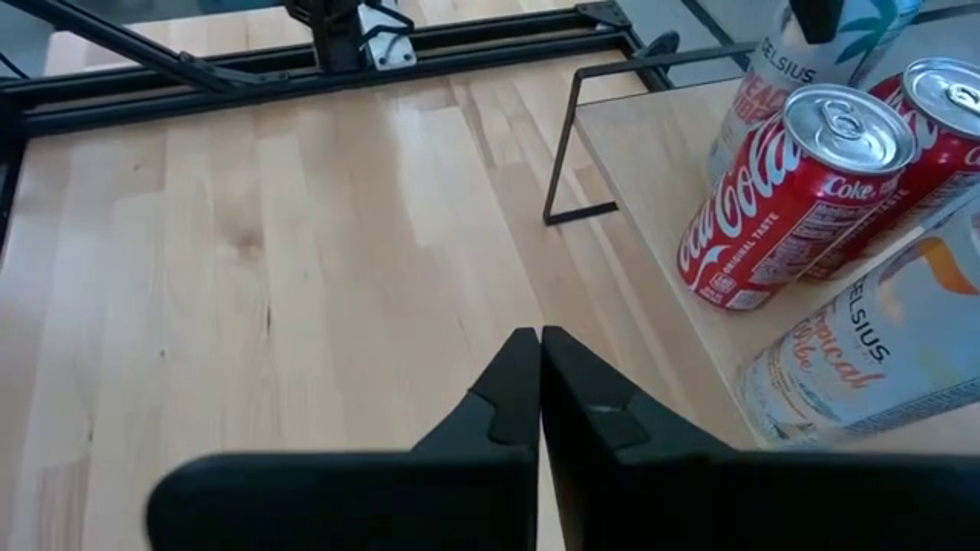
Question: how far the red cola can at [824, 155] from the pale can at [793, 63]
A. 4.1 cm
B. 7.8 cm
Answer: B.

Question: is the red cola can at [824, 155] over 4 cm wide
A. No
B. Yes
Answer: B.

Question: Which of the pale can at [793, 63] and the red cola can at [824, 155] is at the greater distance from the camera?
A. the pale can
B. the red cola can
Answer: A.

